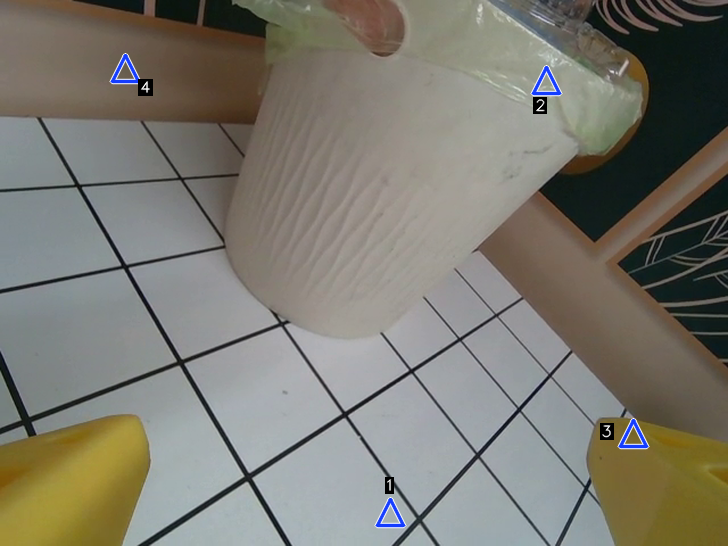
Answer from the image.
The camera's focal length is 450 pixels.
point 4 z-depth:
46.3 cm.
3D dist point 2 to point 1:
31.9 cm.
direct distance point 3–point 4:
54.1 cm.
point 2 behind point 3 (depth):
17.5 cm.
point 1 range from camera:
34.6 cm.
